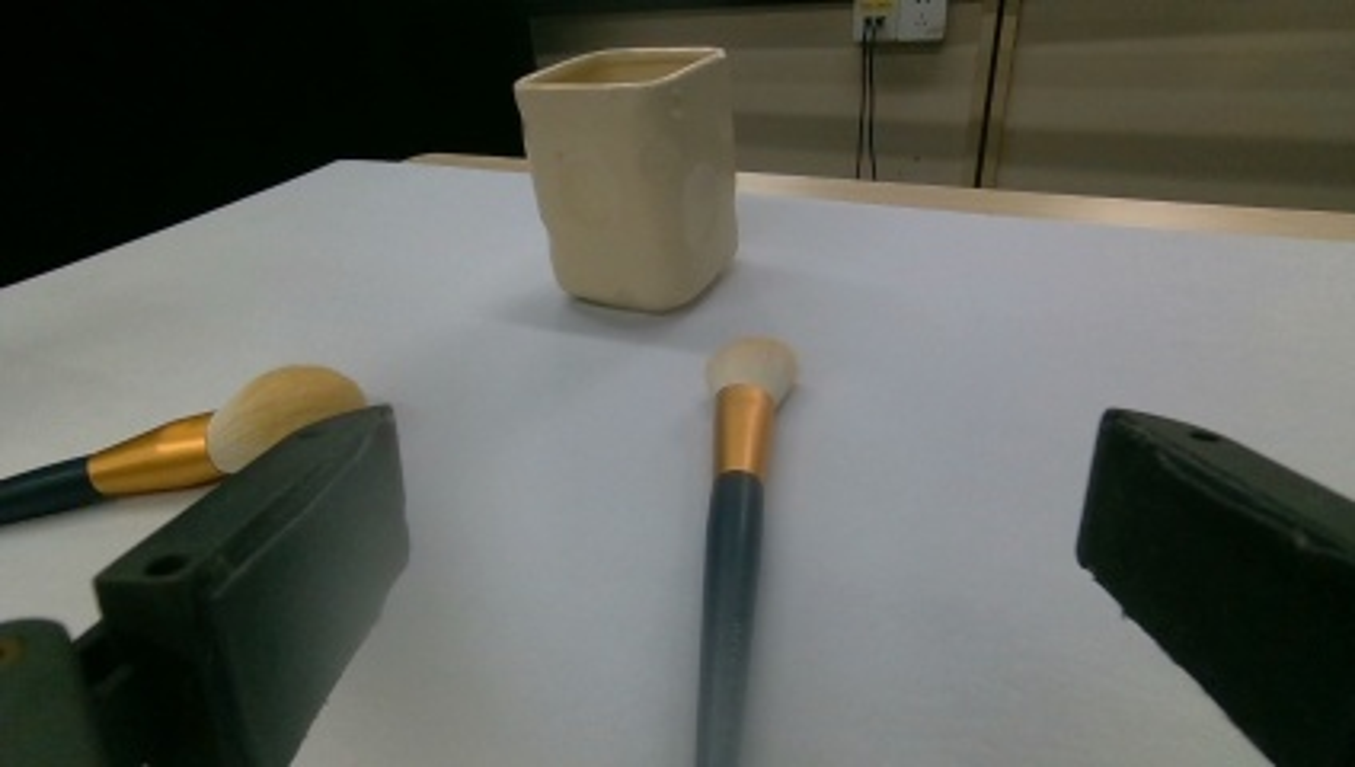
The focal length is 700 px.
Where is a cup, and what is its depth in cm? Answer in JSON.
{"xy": [627, 119], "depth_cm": 28.6}
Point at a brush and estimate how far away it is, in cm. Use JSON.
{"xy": [206, 445], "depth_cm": 25.8}
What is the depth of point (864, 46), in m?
1.371
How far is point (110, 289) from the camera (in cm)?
45.5
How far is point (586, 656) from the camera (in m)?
0.189
